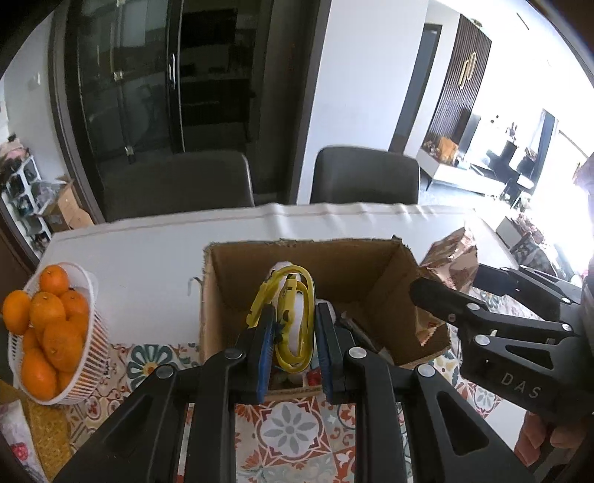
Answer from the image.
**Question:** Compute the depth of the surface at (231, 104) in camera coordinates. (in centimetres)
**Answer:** Roughly 241.1 cm.

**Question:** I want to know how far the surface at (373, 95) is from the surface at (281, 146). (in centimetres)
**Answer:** approx 70.7 cm

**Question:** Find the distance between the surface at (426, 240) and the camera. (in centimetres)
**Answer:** I'd say 51.6 cm.

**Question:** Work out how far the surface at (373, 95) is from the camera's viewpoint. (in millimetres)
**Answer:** Roughly 1054 mm.

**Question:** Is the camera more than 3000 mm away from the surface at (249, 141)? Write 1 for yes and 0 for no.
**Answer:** 0

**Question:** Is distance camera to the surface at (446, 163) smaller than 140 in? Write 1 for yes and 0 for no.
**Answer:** 1

